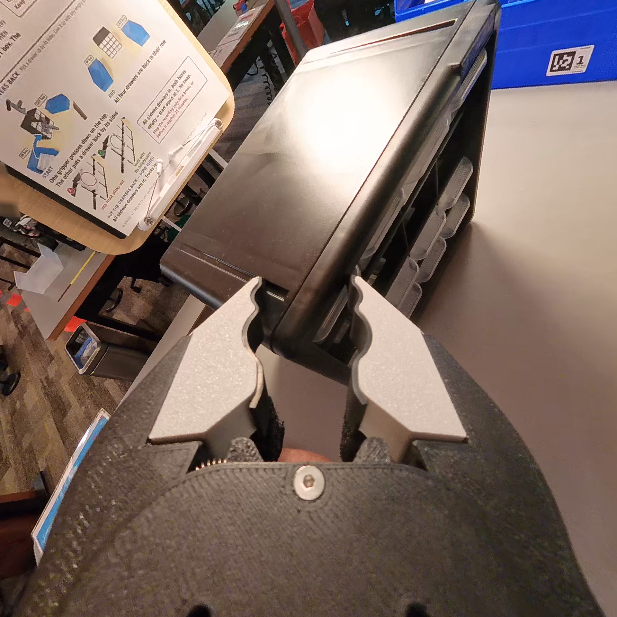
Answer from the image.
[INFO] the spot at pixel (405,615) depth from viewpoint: 3.7 cm
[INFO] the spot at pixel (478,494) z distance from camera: 5.2 cm
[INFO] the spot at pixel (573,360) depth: 24.1 cm
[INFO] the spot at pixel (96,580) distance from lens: 4.0 cm
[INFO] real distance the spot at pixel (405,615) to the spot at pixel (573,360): 30.9 cm
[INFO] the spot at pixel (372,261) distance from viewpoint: 19.2 cm
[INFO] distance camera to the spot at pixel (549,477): 22.0 cm
